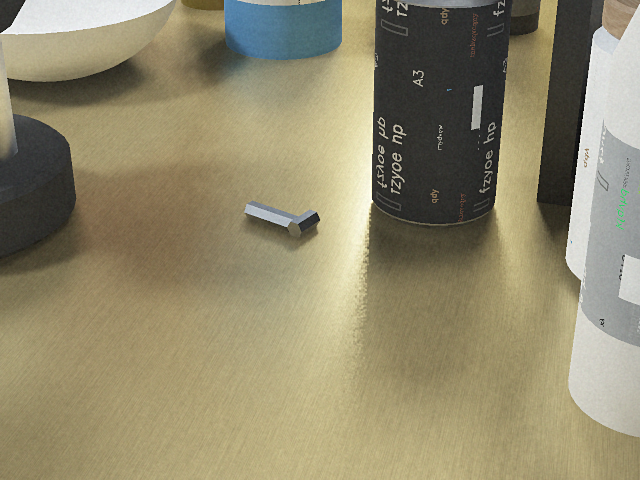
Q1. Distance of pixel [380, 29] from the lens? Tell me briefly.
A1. 52.3 centimetres from the camera.

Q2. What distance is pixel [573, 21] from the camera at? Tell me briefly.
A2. Estimated at 53.1 centimetres.

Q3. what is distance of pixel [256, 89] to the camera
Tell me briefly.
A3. Looks like 72.9 centimetres.

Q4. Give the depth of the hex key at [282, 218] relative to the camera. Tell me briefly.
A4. Approximately 55.1 centimetres.

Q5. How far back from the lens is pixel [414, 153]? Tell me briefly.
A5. Around 53.4 centimetres.

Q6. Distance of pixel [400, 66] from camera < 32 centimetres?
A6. No

